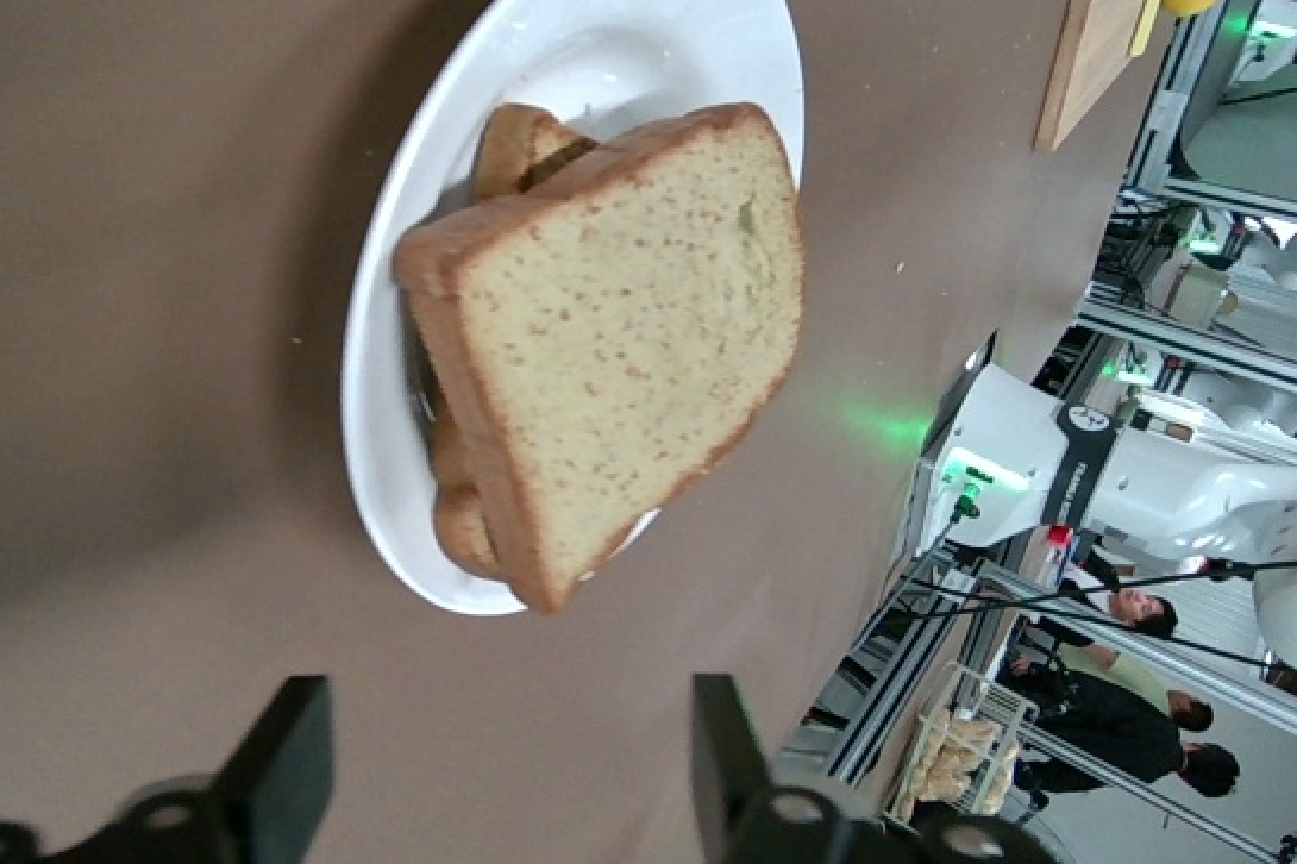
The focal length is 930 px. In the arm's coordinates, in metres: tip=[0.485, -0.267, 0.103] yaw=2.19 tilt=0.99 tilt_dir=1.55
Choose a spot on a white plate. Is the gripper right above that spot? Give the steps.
White plate: pixel (653, 17)
Spot straight below the gripper: (178, 470)
Gap right in the picture ≈ 0.167 m
Gap up in the picture ≈ 0.072 m
Picture right, in the arm's axes = (cos(yaw), sin(yaw)) = (cos(2.19), sin(2.19)) = (-0.580, 0.814)
Picture up, in the arm's axes = (-sin(yaw), cos(yaw)) = (-0.814, -0.580)
Move = gap right * picture right + gap up * picture up = 0.167 * (-0.580, 0.814) + 0.072 * (-0.814, -0.580) = (-0.155, 0.094) m
New position = tip + move = (0.485, -0.267) + (-0.155, 0.094) = (0.330, -0.173) m
Length of the move = sqrt((-0.155)^2 + 0.094^2) = 0.181 m
Lined up (within 0.02 m)? 0.181 >= 0.02, so no
